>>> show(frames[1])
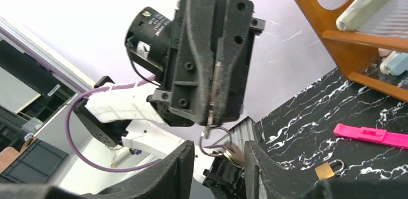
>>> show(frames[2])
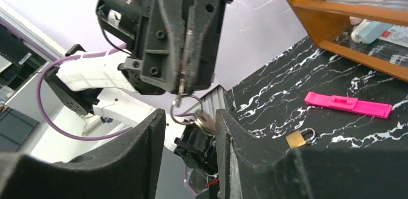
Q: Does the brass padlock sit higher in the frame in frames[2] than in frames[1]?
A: Yes
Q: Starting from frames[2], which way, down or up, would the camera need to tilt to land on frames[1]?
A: Up
